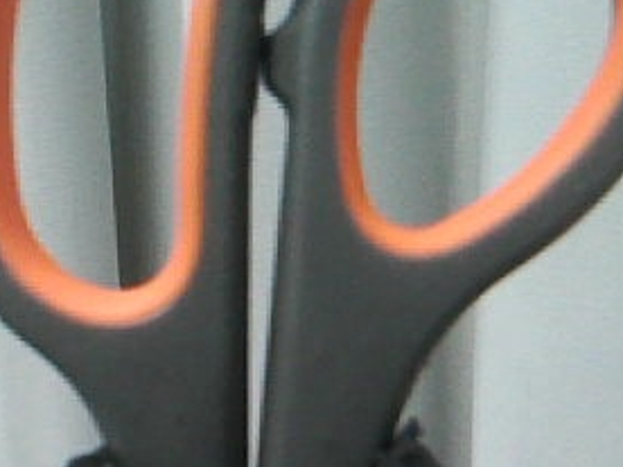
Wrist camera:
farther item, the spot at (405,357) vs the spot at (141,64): spot at (141,64)
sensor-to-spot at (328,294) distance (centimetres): 11.9
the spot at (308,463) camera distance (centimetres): 11.5
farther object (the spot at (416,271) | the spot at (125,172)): spot at (125,172)
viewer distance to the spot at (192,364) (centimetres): 11.4
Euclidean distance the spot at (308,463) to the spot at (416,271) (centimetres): 2.4
